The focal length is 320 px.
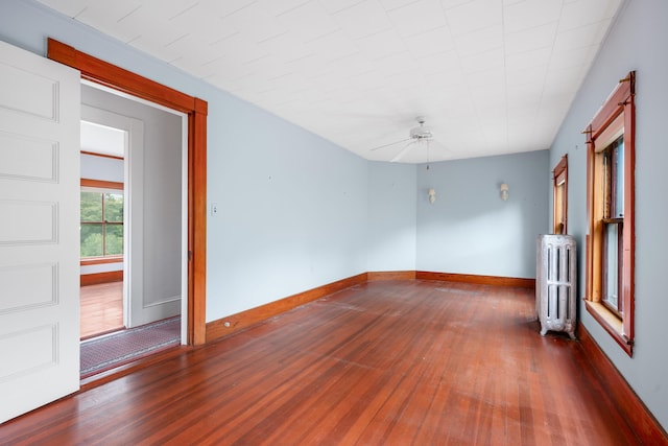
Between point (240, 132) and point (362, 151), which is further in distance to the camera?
point (362, 151)

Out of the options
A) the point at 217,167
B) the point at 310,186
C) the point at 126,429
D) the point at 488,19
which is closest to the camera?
the point at 126,429

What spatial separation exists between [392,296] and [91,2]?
500cm

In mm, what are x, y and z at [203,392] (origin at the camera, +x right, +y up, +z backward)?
(-946, -1221, -2342)

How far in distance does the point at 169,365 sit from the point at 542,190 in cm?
659

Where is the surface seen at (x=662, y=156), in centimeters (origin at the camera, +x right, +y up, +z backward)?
(167, 34, -165)

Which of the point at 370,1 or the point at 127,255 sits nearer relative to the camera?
the point at 370,1

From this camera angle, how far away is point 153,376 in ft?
8.45

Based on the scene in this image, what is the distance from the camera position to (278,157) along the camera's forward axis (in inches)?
171

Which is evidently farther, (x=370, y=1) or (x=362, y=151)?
(x=362, y=151)

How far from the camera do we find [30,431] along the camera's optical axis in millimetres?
1872

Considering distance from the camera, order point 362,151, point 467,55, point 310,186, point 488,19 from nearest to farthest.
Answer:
1. point 488,19
2. point 467,55
3. point 310,186
4. point 362,151

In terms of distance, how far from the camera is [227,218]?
3551mm

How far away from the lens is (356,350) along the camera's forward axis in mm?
3135

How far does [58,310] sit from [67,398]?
0.61 meters

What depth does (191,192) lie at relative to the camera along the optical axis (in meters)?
3.20

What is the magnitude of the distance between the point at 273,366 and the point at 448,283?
4814mm

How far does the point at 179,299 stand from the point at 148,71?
2.87m

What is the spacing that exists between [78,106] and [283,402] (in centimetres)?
251

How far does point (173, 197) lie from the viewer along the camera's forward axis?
14.4 feet

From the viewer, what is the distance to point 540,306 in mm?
3674

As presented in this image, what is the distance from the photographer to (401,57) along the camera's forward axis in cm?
279

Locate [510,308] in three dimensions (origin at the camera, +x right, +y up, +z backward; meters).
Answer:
(2.58, -1.25, -4.73)
